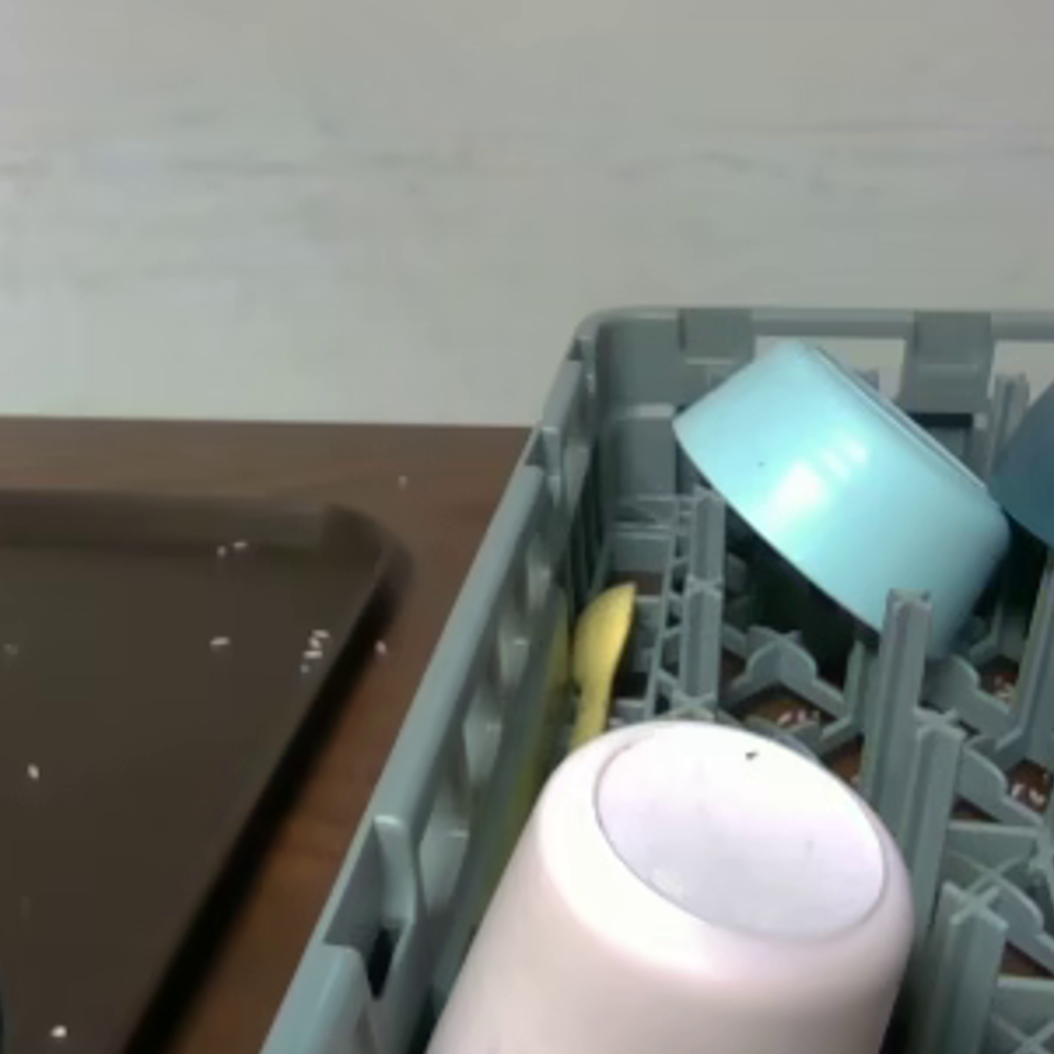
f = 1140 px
Q1. How far off is the bowl seen at (866, 502) from whoever took this picture?
A1. 33.0 cm.

Q2. The bowl seen at (866, 502) — how long is it?
A2. 10.3 cm.

